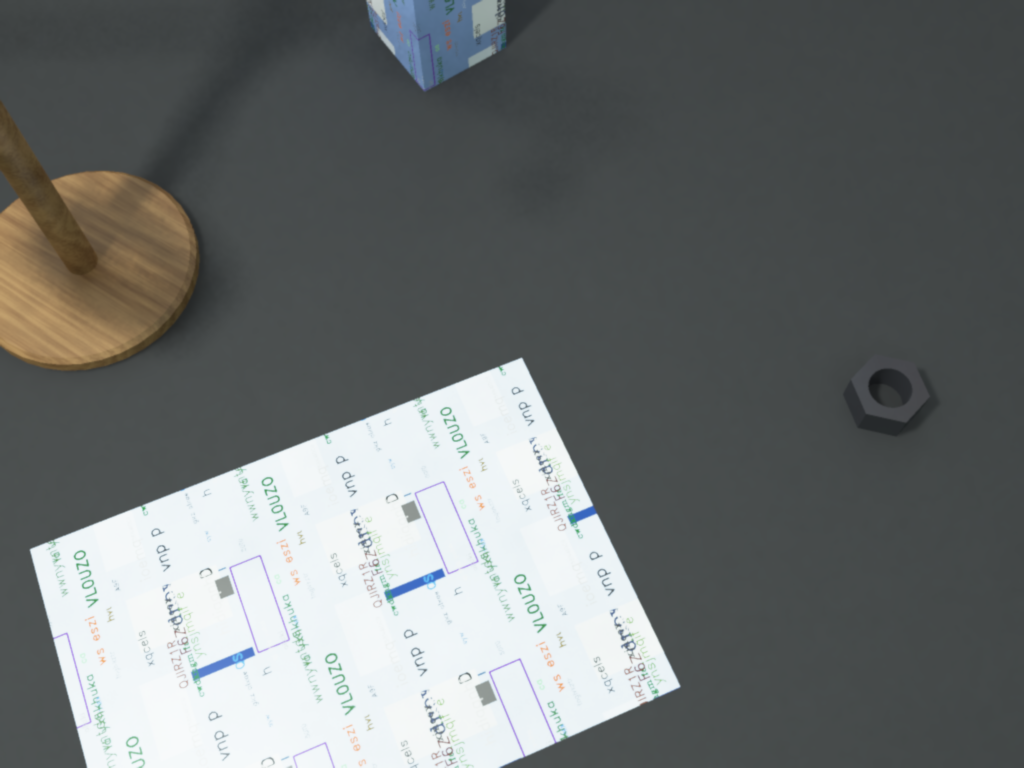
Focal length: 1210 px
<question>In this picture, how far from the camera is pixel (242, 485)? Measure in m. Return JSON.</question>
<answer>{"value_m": 0.69}</answer>
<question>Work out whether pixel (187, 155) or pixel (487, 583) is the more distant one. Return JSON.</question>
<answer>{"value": "pixel (187, 155)"}</answer>
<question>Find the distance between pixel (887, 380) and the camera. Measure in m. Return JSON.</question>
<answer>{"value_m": 0.70}</answer>
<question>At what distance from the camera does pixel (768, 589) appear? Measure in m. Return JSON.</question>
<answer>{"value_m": 0.66}</answer>
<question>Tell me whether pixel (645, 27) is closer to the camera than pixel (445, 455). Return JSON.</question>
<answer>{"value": false}</answer>
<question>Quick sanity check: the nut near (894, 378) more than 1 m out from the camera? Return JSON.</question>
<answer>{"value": false}</answer>
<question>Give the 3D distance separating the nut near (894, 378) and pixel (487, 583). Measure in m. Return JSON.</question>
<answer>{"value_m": 0.26}</answer>
